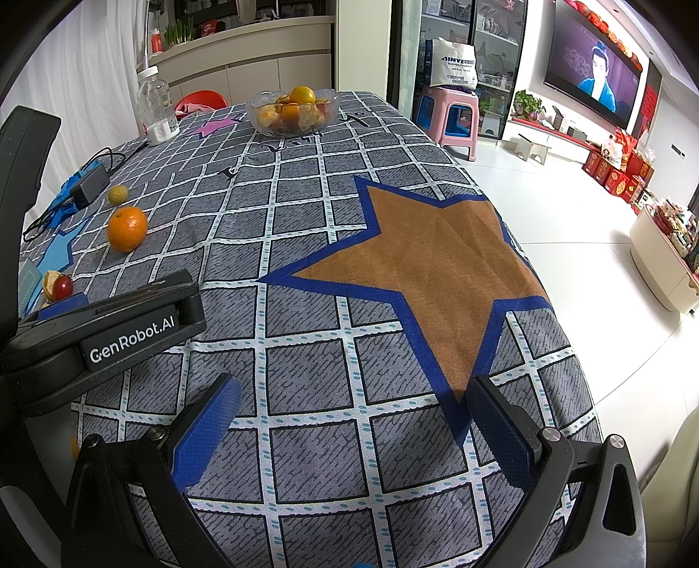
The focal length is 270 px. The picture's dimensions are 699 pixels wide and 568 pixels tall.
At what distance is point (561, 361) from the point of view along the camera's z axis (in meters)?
0.105

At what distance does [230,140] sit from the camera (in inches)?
11.45

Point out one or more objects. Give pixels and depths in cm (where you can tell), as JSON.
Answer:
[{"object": "orange", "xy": [127, 229], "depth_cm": 15.0}, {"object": "pink stool", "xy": [454, 118], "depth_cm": 134.5}, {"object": "glass bowl", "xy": [262, 124]}, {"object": "brown star", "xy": [420, 262], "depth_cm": 15.1}, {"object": "small yellow-green fruit", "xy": [117, 194]}]

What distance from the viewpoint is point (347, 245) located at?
0.162 m

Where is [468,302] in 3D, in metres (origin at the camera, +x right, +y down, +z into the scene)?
(0.061, 0.002, 0.132)

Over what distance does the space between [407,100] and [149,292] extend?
160.9 centimetres

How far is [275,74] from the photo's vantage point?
3.384ft

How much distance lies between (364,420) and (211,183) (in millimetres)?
244

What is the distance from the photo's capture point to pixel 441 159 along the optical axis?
0.746 feet

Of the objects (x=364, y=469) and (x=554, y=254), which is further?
(x=554, y=254)

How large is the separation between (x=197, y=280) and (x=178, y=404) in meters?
0.077

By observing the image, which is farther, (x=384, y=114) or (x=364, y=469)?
(x=384, y=114)

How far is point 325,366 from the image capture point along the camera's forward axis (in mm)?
118

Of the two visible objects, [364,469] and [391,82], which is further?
[391,82]

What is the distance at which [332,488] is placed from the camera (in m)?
0.086

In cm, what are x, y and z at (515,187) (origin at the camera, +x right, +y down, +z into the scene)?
(99.3, -67.0, 131.4)

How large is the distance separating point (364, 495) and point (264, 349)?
80 millimetres

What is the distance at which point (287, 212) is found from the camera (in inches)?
7.29
